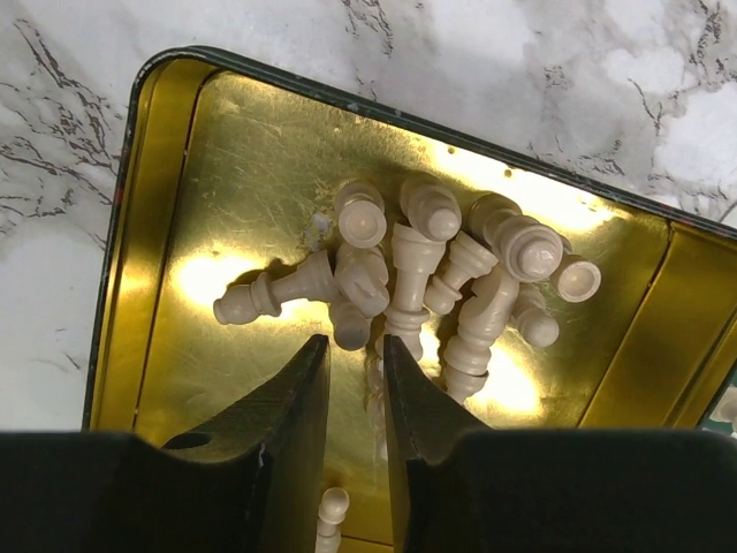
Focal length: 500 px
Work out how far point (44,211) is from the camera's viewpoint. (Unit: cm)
about 17.0 cm
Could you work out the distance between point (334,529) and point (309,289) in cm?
about 10.2 cm
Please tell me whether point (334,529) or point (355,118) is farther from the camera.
point (334,529)
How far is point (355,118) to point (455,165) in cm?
about 3.6 cm
